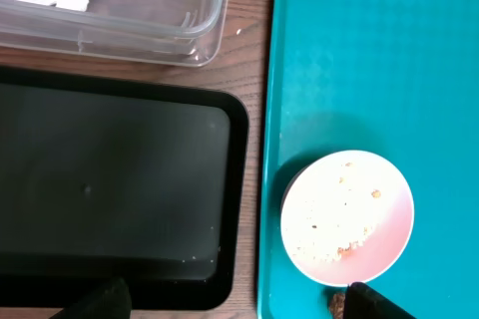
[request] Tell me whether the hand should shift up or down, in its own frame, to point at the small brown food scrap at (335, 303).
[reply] Down
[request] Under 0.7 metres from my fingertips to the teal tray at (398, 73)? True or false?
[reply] True
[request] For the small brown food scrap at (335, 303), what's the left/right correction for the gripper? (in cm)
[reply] Right by 9.7 centimetres
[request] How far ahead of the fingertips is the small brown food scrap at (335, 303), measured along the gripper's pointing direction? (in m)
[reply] 0.165 metres
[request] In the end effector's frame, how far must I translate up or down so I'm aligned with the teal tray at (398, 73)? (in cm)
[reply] Up by 2.8 centimetres
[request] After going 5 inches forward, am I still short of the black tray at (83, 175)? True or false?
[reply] True
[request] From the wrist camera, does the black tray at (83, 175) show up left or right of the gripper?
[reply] Left
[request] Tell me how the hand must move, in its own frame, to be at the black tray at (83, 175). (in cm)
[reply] Left by 13.6 centimetres; down by 4.9 centimetres; forward by 18.5 centimetres
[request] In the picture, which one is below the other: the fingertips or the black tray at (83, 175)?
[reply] The fingertips
